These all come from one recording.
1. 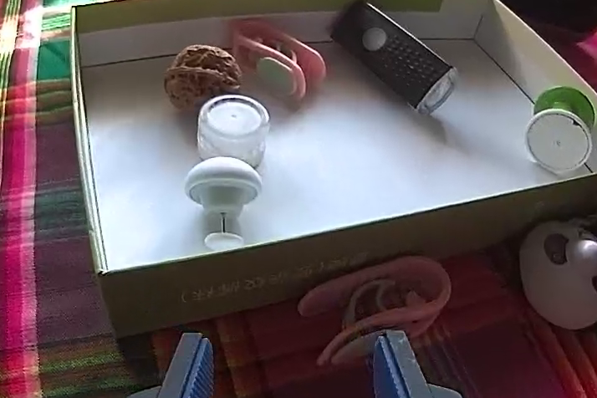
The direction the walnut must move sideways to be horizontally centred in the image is right.
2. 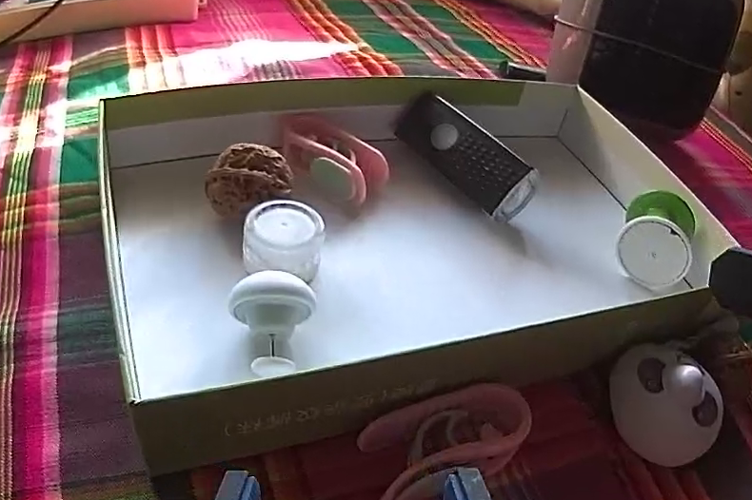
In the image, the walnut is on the left.
